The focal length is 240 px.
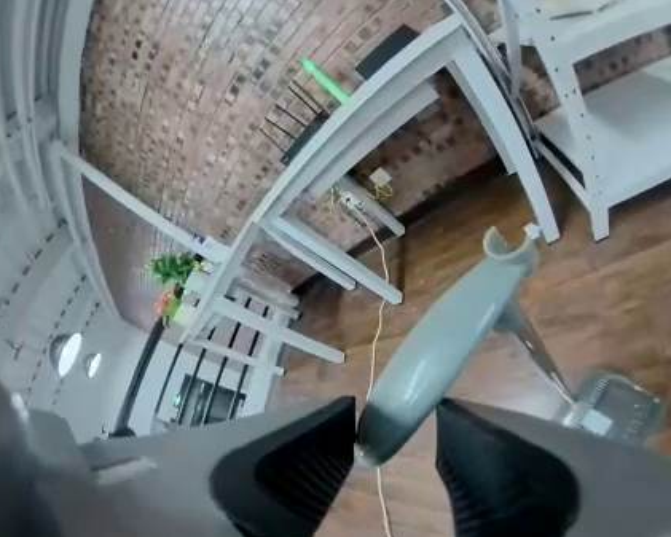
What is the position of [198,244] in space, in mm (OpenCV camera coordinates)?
(-621, -109, 1068)

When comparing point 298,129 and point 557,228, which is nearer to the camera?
point 557,228

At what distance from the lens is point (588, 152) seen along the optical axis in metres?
0.340

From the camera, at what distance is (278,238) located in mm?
1329

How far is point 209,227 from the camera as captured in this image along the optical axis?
1.890 metres

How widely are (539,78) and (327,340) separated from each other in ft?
5.776

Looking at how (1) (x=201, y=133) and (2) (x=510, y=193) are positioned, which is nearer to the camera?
(2) (x=510, y=193)

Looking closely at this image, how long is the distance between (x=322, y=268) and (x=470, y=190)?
961mm

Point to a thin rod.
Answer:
(549,352)

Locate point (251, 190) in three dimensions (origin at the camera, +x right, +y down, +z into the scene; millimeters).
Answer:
(-544, -490, 1519)

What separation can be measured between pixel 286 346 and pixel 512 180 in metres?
1.966

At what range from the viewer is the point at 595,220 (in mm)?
449

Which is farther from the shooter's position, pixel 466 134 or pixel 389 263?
pixel 389 263

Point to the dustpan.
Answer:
(443, 335)

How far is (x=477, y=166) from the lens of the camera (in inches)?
40.80

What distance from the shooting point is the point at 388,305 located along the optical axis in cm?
120.6

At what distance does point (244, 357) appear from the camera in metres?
1.629

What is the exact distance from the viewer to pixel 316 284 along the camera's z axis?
2.117m

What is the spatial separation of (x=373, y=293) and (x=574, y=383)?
41.53 inches
